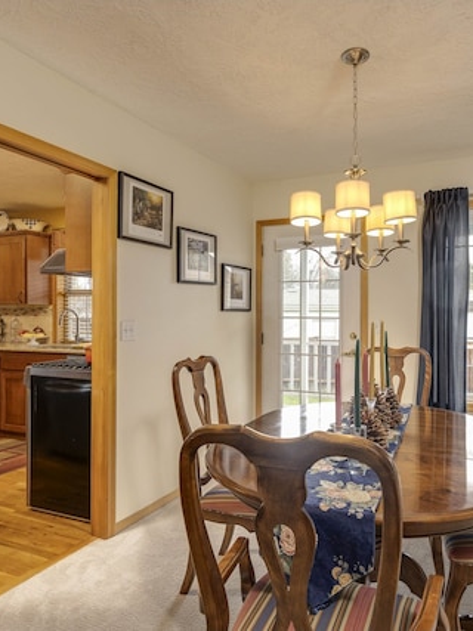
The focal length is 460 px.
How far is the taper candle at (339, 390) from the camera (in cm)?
172.9
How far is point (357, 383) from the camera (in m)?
1.625
